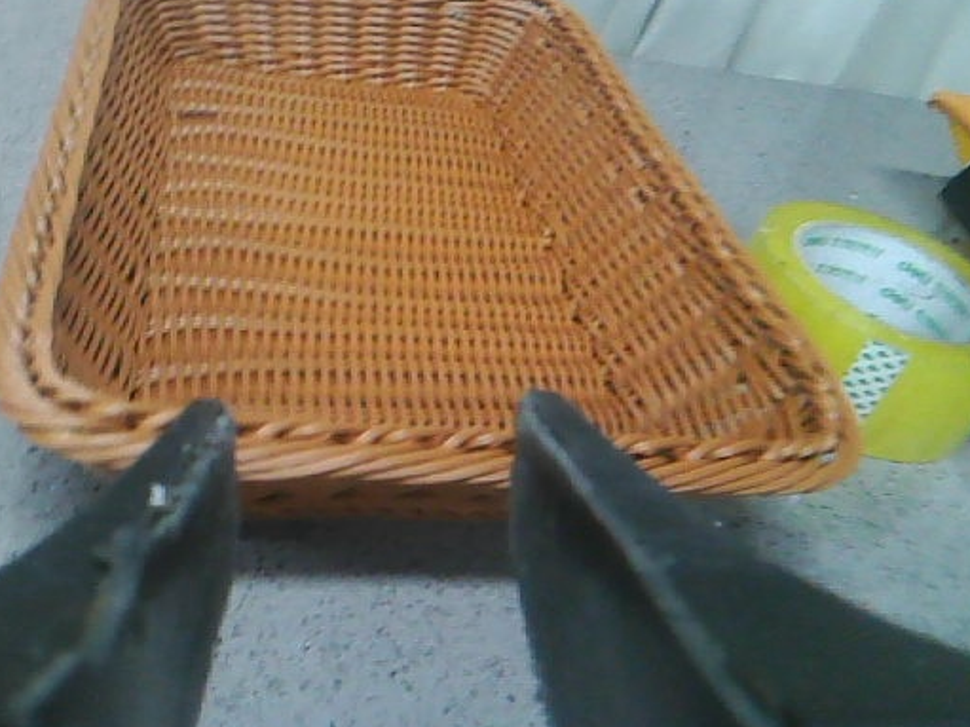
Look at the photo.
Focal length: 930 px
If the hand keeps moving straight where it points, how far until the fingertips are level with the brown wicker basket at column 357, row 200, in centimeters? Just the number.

29.9

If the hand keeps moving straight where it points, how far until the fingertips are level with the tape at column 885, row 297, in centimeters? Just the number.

29.1

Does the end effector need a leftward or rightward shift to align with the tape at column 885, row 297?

right

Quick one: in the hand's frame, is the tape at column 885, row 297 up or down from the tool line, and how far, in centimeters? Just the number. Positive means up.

-10.2

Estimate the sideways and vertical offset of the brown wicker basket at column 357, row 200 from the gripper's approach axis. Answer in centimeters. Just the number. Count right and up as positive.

(-0.2, -5.8)

